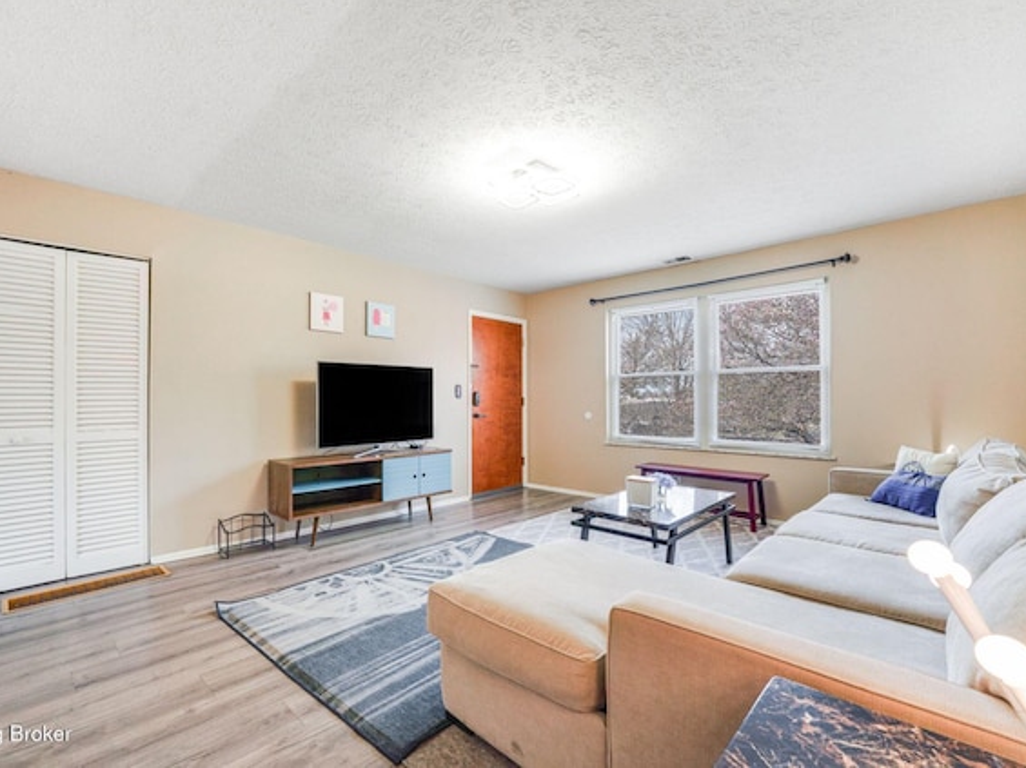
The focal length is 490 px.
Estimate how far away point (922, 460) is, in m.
2.969
